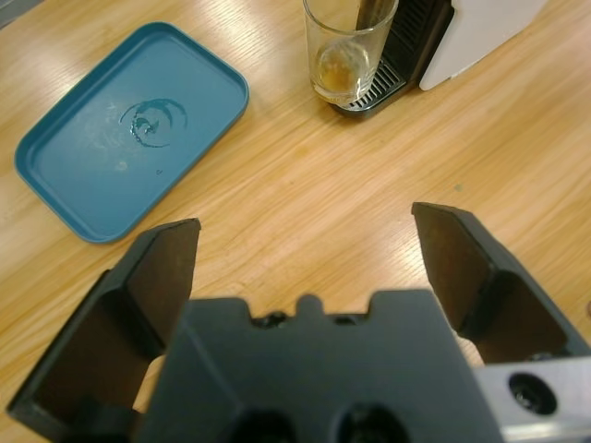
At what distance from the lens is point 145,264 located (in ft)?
0.267

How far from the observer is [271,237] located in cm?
28.1

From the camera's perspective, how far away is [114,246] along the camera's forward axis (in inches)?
11.06

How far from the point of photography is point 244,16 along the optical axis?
1.081 feet

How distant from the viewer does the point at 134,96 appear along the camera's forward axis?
1.017 ft

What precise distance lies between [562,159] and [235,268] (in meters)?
0.368

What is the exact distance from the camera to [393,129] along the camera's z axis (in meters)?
0.301

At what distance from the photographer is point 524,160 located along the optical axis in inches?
11.47

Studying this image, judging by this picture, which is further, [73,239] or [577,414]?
[73,239]

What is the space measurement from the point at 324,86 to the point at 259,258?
17.7 centimetres

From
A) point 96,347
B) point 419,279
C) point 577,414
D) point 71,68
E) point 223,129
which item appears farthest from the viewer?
point 71,68

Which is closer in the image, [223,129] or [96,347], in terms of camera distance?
[96,347]

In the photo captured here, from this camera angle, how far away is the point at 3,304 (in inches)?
10.69

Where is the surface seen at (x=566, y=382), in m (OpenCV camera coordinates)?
(0.044, 0.024, 0.044)

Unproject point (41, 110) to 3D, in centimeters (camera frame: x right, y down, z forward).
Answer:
(-30.4, -15.1, 31.1)

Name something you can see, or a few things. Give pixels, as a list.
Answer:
- glass (348, 48)

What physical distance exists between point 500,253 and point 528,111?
337mm

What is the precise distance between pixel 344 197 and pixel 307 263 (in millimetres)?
79
